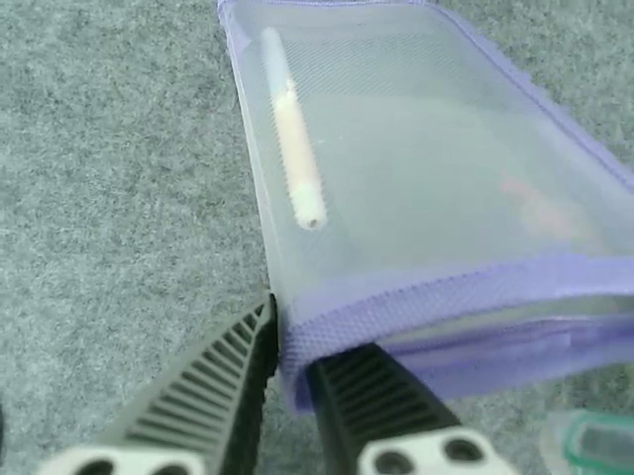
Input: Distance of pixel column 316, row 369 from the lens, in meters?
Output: 0.103 m.
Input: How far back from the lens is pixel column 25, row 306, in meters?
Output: 0.238 m.
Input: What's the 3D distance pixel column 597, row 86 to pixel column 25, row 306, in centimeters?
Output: 36.3 cm.
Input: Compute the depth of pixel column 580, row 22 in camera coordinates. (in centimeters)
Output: 28.1 cm.
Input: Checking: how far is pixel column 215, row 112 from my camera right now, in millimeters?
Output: 248 mm.
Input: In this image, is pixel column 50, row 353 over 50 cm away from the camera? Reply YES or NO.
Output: NO.
